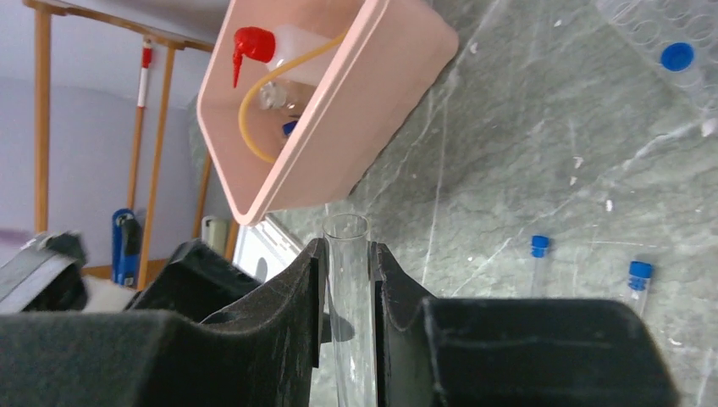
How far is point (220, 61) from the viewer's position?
443 mm

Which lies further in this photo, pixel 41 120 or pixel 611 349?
pixel 41 120

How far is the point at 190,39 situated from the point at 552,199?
56.8cm

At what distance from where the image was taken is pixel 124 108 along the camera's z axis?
856 millimetres

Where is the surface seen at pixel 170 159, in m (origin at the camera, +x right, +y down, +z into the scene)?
(-0.462, -0.099, 0.865)

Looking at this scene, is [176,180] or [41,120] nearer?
[41,120]

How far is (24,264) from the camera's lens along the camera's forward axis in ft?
0.556

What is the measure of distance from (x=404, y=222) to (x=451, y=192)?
2.79 inches

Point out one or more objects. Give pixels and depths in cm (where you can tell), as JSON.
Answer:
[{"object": "white red-capped squeeze bottle", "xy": [287, 47], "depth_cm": 39.9}, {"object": "clear test tube", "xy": [348, 288]}]

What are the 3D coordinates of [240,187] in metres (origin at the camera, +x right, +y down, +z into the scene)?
(-0.144, -0.016, 0.423)

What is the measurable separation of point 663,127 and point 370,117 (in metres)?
0.232

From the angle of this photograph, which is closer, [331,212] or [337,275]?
[337,275]

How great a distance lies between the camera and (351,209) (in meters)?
0.484

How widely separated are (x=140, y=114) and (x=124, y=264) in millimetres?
275

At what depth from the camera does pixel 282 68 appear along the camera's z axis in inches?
15.99

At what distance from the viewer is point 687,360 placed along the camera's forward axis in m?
0.245

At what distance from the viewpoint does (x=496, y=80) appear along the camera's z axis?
338 mm

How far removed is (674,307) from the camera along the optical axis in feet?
0.816
